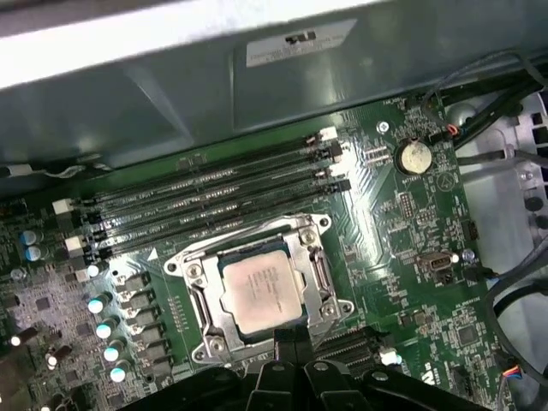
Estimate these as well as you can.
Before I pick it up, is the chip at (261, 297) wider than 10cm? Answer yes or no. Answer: No.
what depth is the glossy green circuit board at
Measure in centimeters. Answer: 21cm.
